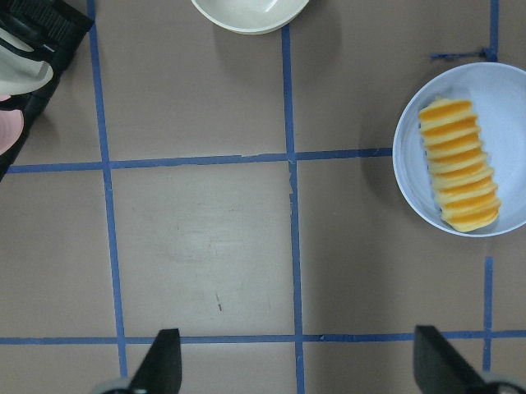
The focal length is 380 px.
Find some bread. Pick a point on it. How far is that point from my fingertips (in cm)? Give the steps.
Where the fingertips would meet: at (294, 335), depth ≈ 16.0 cm
Bread: at (464, 188), depth ≈ 42.5 cm
Ahead = object depth - fingertip depth = 42.5 - 16.0 = 26.5 cm
Right of the fingertips ≈ 21.0 cm
Down from the fingertips ≈ -6.9 cm
Straight-line distance = sqrt(ahead^2 + right^2 + down^2) = sqrt(26.5^2 + 21.0^2 + (-6.9)^2) = 34.5 cm
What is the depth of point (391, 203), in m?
0.478
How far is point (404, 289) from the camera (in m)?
0.487
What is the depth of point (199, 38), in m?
0.469
